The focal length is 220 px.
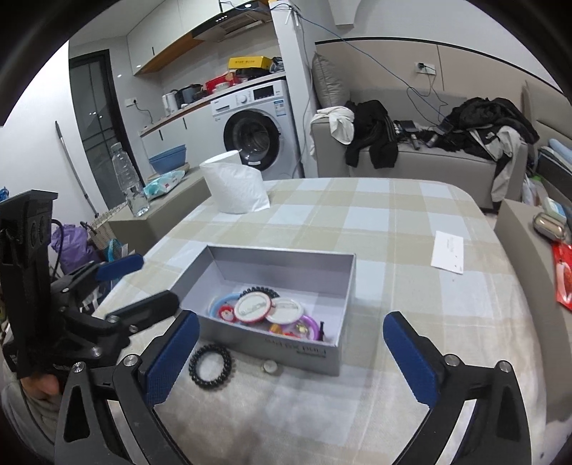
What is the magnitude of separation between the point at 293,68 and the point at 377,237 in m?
1.304

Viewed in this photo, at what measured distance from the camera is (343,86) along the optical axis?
114.3 centimetres

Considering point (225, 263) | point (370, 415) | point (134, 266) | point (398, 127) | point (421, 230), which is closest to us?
point (370, 415)

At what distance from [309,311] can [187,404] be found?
165mm

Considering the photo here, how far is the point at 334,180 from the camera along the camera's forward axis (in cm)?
51.0

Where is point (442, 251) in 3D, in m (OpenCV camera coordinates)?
(0.209, 0.004, 0.258)

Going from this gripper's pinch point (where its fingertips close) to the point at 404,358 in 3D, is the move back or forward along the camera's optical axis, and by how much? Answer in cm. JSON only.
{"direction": "back", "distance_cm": 5.1}

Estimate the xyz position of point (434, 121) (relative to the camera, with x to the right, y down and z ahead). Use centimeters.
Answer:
(96.0, -86.1, 108.2)

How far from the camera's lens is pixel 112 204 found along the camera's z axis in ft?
5.509

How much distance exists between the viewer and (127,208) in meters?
0.608

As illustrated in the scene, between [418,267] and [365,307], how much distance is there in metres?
0.095

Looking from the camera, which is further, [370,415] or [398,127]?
[398,127]

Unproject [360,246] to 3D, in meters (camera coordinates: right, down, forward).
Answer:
(0.097, -0.003, 0.303)

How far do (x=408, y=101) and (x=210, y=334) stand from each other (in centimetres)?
171.5

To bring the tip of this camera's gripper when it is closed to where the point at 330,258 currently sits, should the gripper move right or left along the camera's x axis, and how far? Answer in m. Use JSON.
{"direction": "right", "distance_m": 0.035}

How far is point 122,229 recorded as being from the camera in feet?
1.796

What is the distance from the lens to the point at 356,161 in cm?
107.2

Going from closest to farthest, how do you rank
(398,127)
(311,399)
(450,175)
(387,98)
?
1. (311,399)
2. (450,175)
3. (398,127)
4. (387,98)

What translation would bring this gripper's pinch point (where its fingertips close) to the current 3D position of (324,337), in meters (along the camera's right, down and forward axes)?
(0.030, 0.051, 0.073)

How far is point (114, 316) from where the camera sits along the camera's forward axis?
3.73 inches

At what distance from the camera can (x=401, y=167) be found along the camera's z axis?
3.239 feet

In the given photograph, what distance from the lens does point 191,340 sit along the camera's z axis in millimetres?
96

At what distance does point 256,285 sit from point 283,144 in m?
1.309

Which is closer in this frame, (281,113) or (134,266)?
(134,266)

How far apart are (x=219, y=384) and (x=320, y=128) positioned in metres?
1.172

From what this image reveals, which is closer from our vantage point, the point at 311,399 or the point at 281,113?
the point at 311,399

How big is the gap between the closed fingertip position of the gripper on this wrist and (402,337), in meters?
0.066
